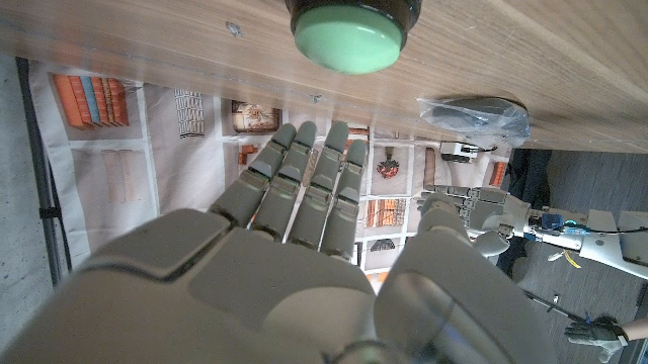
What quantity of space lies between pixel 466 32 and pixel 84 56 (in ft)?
1.905

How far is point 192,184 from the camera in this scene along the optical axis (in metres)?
0.666

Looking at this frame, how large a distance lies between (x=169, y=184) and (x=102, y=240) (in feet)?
0.729

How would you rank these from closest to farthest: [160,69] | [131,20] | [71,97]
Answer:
1. [131,20]
2. [160,69]
3. [71,97]

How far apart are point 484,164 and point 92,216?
144.5 cm

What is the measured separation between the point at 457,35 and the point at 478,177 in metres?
1.066

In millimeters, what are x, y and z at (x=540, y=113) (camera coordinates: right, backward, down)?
(343, -363, -114)

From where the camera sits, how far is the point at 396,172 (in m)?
0.893

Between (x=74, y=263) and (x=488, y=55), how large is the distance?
0.976 metres

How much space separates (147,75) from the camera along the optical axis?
480 millimetres

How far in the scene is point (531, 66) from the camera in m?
0.209

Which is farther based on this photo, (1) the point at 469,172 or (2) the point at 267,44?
(1) the point at 469,172

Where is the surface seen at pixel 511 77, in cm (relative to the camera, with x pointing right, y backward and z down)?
(19.6, -23.9, -11.1)

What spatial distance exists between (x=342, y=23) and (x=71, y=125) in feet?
2.544

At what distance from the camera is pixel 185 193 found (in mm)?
665

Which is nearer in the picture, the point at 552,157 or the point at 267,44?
the point at 267,44

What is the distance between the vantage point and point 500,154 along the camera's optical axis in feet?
3.515

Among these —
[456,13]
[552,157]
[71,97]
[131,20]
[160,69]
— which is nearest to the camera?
[456,13]

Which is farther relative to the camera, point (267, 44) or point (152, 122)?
point (152, 122)

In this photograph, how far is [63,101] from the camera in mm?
537

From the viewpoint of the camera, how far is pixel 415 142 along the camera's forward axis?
89.7 cm

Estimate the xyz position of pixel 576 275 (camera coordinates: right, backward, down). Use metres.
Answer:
(1.684, -1.523, 0.537)

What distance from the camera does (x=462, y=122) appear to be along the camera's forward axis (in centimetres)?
34.0
